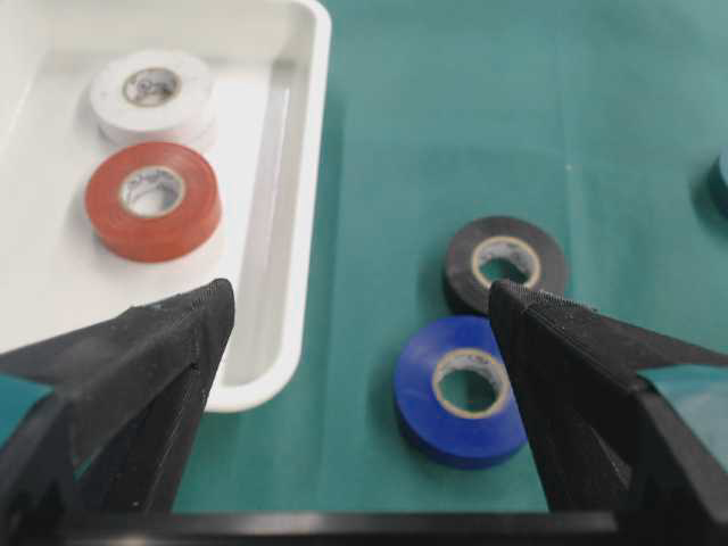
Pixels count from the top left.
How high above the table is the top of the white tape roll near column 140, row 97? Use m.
approximately 0.022m
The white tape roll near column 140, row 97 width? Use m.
approximately 0.075m
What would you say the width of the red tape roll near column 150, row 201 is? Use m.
approximately 0.073m
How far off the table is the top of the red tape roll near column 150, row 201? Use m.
approximately 0.024m
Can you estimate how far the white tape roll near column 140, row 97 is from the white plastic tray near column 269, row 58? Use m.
approximately 0.093m
